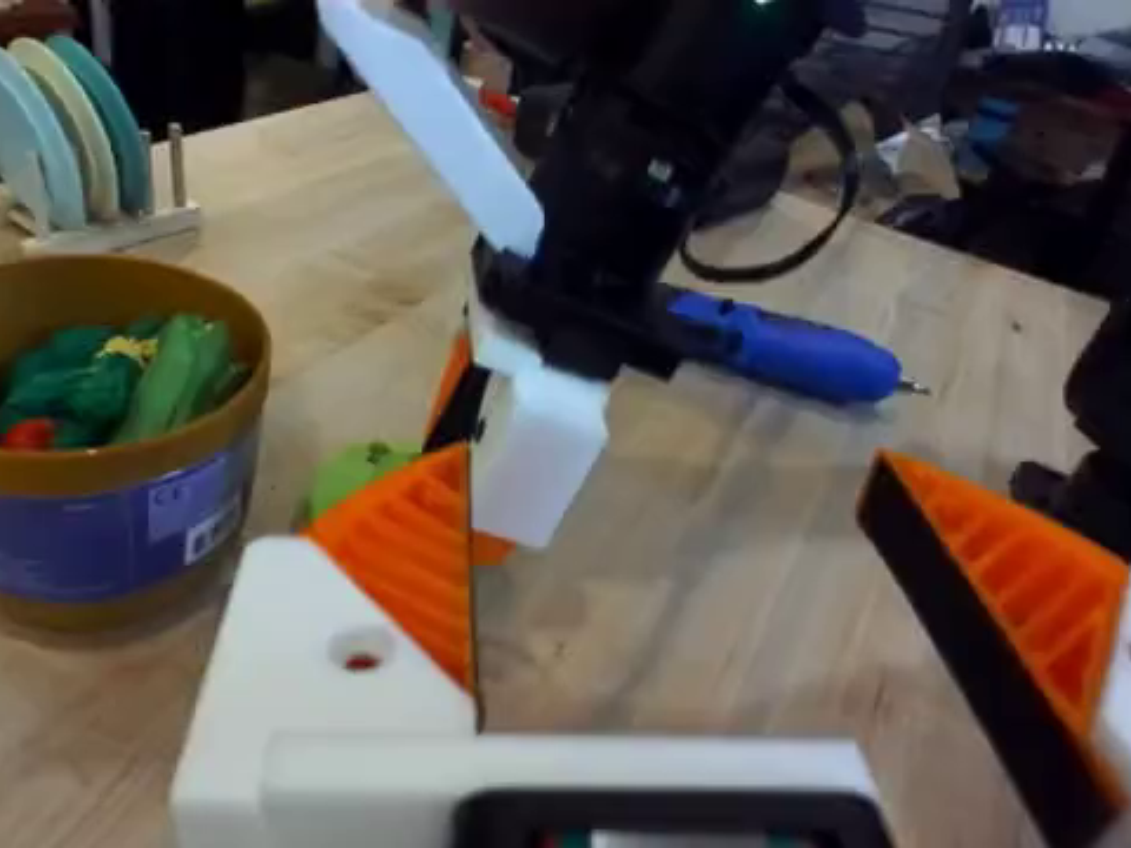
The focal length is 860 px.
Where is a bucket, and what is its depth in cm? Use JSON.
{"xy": [78, 533], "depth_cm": 28.6}
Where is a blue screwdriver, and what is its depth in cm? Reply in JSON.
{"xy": [795, 354], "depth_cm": 55.3}
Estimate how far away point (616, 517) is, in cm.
44.1
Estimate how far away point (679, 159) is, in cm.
26.5
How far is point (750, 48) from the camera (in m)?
0.25
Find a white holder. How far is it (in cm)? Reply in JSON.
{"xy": [109, 236], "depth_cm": 56.8}
